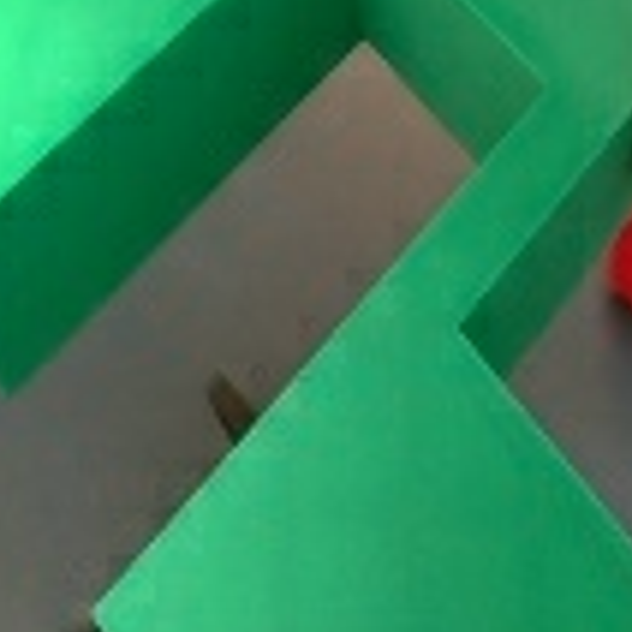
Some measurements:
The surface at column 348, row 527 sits 10.7 centimeters from the camera.
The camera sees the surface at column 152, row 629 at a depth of 10.8 centimeters.
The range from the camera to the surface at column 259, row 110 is 15.8 centimeters.
